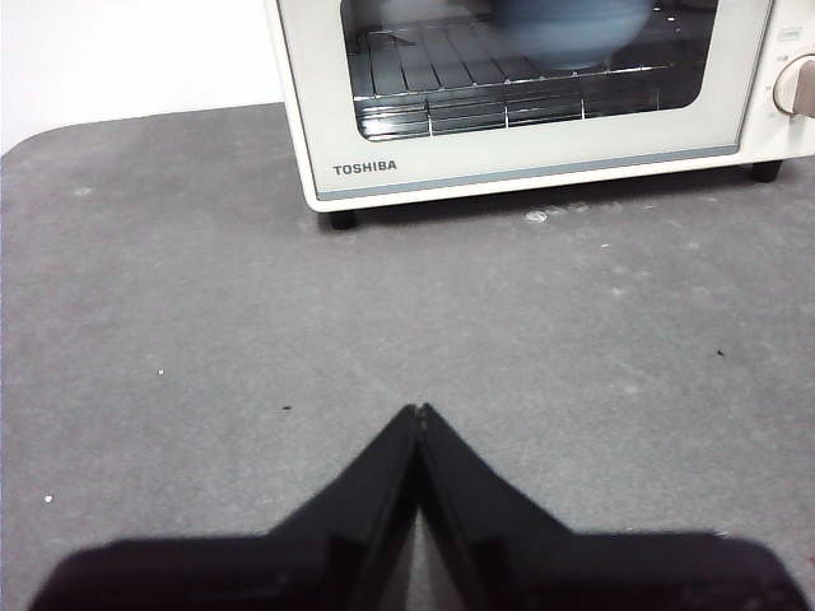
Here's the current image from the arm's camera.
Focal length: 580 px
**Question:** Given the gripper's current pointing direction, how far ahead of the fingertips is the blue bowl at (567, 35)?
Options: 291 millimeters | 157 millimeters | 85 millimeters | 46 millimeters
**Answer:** 291 millimeters

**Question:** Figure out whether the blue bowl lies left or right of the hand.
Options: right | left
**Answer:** right

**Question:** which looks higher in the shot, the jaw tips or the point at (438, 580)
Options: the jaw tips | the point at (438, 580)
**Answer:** the jaw tips

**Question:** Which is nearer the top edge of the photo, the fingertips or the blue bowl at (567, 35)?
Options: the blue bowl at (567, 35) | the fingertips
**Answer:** the blue bowl at (567, 35)

